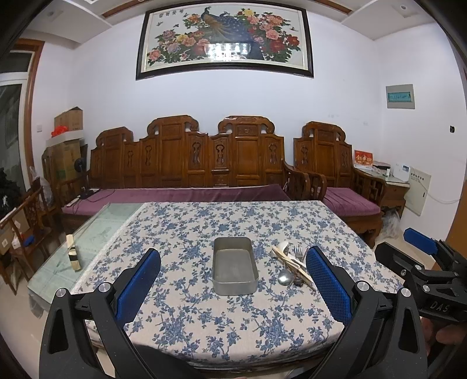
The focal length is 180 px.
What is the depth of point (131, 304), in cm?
6.8
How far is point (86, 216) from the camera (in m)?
1.068
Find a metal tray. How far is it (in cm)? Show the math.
Pixel: (234, 265)
Edges: (212, 266), (256, 266)
Apparent size = 256 - 212 = 44 px
True size ~ 13.6 cm
Depth = focal length * true size / apparent size = 180 * 13.6 / 44 = 55.6 cm
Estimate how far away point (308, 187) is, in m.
1.076
